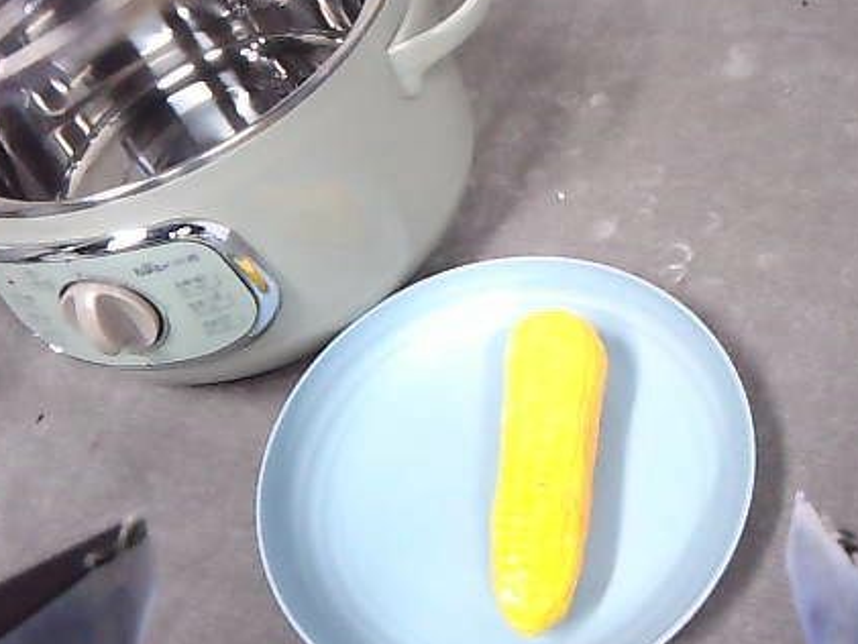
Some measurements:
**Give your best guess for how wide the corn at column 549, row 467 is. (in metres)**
0.04 metres

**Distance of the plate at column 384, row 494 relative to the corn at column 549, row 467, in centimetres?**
9 centimetres

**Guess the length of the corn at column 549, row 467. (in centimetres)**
13 centimetres

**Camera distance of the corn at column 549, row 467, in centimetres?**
34 centimetres

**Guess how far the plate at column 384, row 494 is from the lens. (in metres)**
0.39 metres

